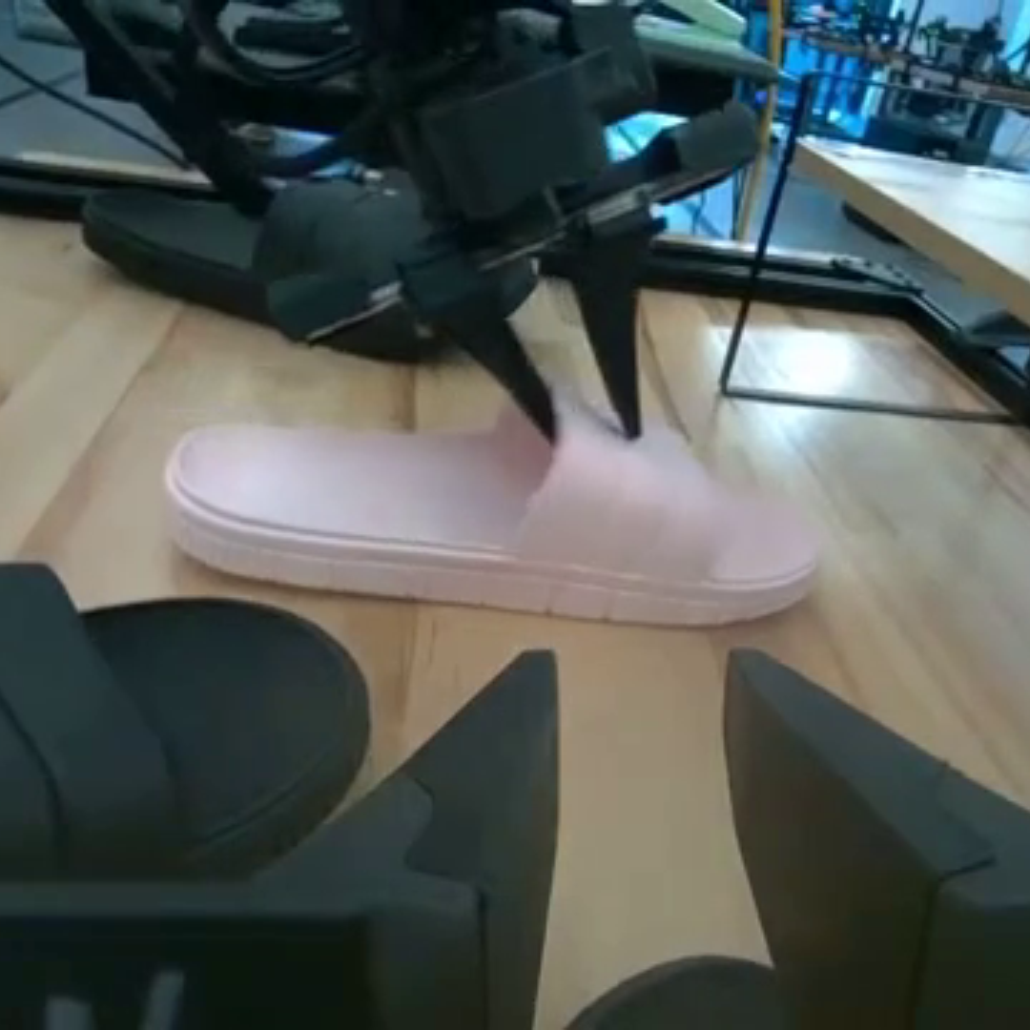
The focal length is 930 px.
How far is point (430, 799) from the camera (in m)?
0.068
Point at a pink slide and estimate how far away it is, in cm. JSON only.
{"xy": [582, 527], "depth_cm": 33.4}
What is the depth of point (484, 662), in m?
0.320
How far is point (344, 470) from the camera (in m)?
0.366
